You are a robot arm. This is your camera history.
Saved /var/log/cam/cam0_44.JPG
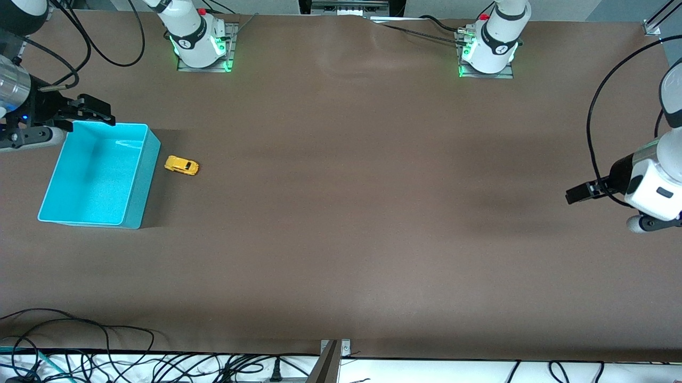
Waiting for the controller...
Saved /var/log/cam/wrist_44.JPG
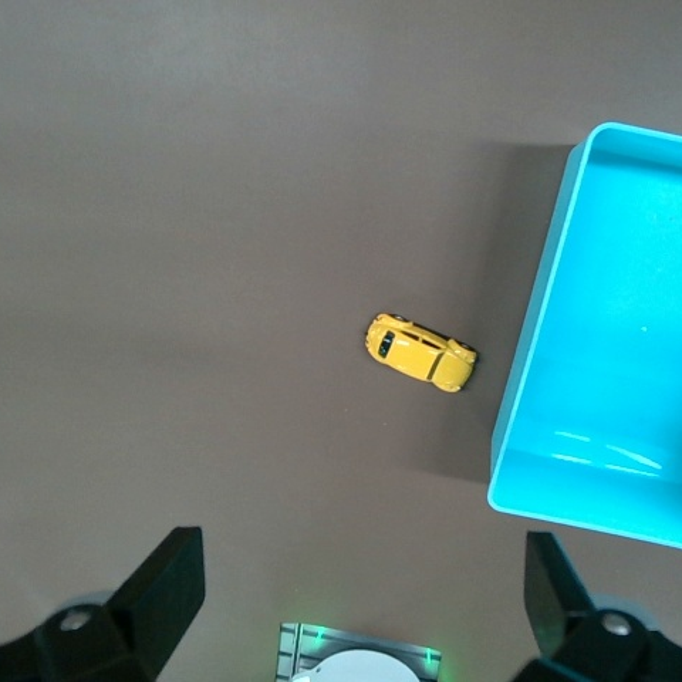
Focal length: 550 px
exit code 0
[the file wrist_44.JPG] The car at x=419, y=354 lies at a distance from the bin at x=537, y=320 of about 0.128 meters.
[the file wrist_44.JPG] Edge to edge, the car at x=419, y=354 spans 0.047 meters.
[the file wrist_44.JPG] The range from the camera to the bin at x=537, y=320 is 0.419 meters.
